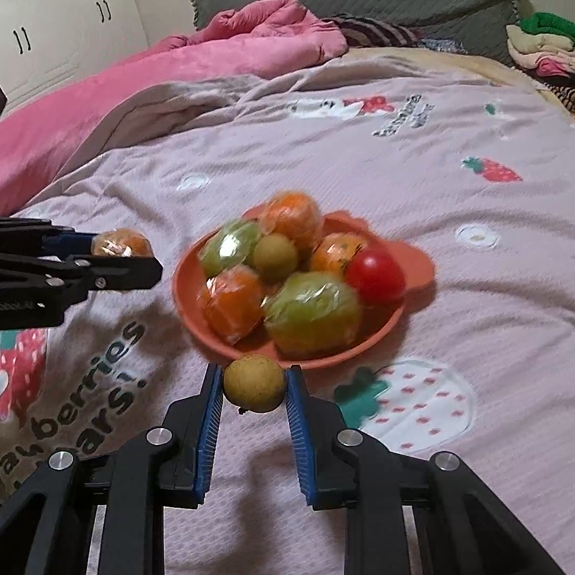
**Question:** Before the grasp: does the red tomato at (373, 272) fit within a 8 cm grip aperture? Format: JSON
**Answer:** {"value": true}

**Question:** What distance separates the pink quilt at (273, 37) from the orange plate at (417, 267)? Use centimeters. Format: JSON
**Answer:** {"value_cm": 85}

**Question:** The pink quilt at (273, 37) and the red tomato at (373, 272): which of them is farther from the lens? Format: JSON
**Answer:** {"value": "pink quilt"}

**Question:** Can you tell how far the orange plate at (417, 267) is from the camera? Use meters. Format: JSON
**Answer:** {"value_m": 0.18}

